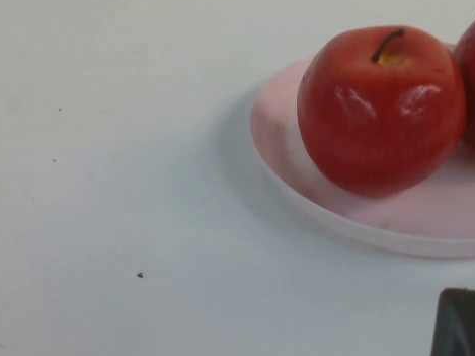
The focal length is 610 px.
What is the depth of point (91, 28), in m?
0.47
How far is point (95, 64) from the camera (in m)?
0.43
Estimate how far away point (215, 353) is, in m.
0.25
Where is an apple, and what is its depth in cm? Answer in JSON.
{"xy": [382, 110], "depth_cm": 26.4}
